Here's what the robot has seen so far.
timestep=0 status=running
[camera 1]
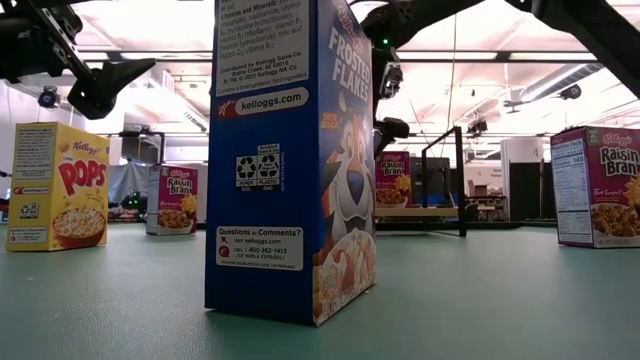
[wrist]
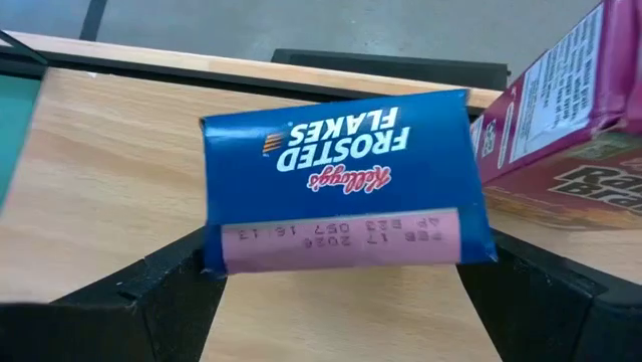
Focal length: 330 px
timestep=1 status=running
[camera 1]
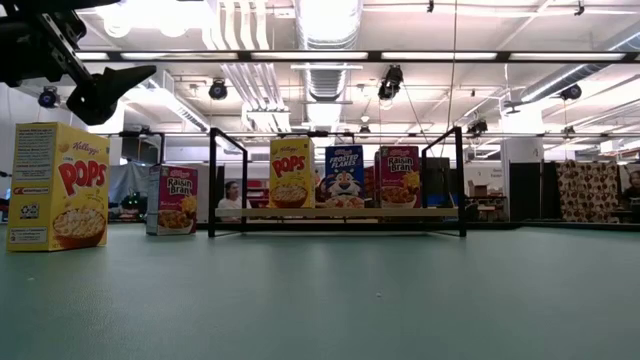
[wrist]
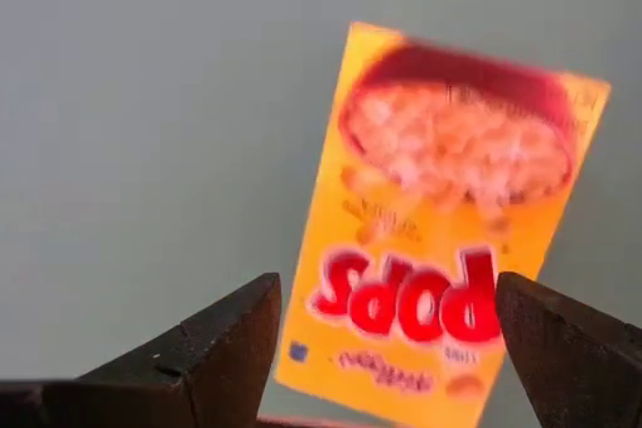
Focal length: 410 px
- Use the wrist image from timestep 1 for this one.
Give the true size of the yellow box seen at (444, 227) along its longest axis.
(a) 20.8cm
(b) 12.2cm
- (b) 12.2cm
